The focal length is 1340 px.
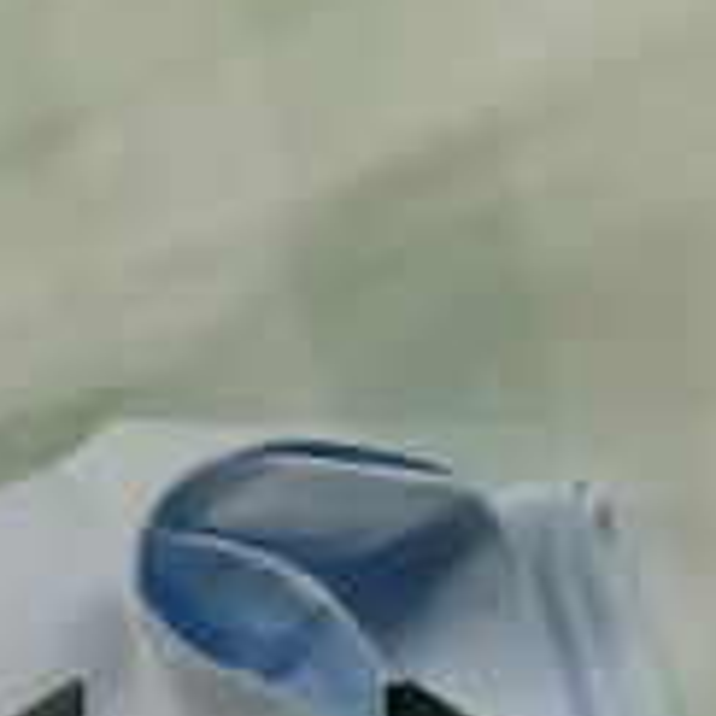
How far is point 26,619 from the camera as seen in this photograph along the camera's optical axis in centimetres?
26.5

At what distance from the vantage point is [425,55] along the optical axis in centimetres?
22.6

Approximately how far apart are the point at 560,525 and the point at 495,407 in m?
0.022

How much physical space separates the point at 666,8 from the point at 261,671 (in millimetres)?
127

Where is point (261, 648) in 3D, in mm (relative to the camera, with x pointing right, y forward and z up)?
(-17, 235, -52)

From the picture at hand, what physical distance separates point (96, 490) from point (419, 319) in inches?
2.97

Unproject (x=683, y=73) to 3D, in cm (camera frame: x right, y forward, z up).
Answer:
(4.7, 20.8, 4.2)

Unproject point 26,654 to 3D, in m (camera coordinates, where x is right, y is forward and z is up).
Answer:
(-0.067, 0.264, -0.060)

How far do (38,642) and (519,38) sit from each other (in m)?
0.146

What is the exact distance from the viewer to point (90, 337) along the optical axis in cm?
25.8

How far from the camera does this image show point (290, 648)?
233mm

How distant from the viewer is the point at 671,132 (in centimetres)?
20.9

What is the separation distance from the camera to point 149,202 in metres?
0.251

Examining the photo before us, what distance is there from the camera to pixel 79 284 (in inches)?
10.20

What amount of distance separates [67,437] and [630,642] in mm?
115

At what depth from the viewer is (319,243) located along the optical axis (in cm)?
23.5

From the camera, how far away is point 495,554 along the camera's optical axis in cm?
21.8
